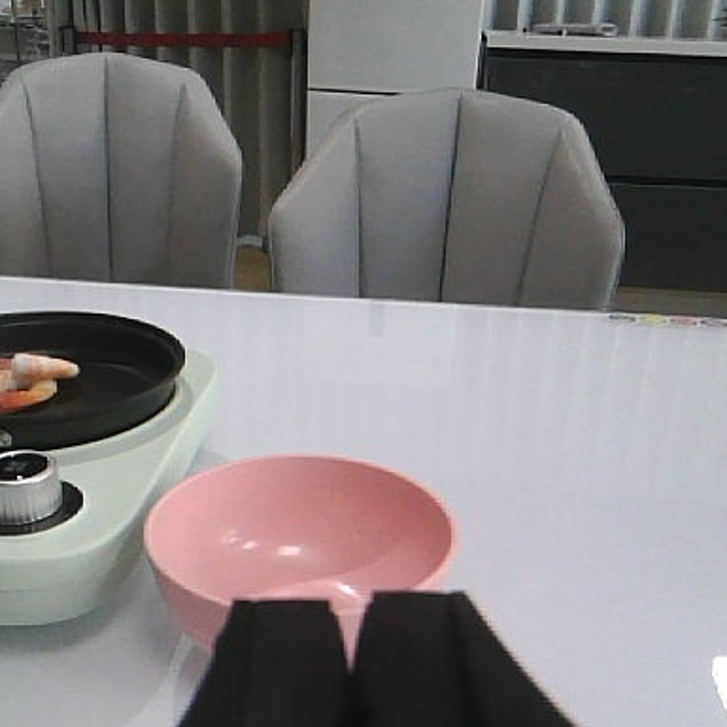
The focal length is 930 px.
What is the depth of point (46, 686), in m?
0.389
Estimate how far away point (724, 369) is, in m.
0.766
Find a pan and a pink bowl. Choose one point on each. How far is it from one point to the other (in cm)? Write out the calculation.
Pan: pixel (131, 359), depth ≈ 57.3 cm
Pink bowl: pixel (337, 529), depth ≈ 44.8 cm
Offset in the image plane ≈ 15.4 cm
Depth offset = 57.3 − 44.8 = 12.5 cm
Total distance = √(offset in the image plane² + depth offset²) = √(15.4² + 12.5²) = 19.8 cm
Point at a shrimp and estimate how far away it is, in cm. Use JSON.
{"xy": [42, 388], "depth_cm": 52.1}
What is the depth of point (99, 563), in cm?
38.6
